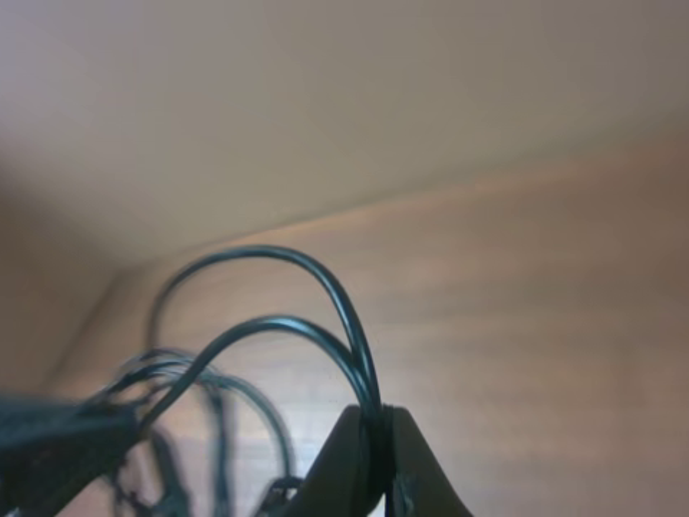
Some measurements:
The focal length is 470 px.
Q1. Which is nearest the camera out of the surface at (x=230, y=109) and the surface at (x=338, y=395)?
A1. the surface at (x=338, y=395)

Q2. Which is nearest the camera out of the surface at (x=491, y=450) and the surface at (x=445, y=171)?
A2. the surface at (x=491, y=450)

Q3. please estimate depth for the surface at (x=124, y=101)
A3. about 70.5 centimetres

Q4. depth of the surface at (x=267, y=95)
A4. about 64.3 centimetres

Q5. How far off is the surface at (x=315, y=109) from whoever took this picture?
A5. about 64.4 centimetres

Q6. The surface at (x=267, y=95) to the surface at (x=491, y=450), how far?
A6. about 51.6 centimetres

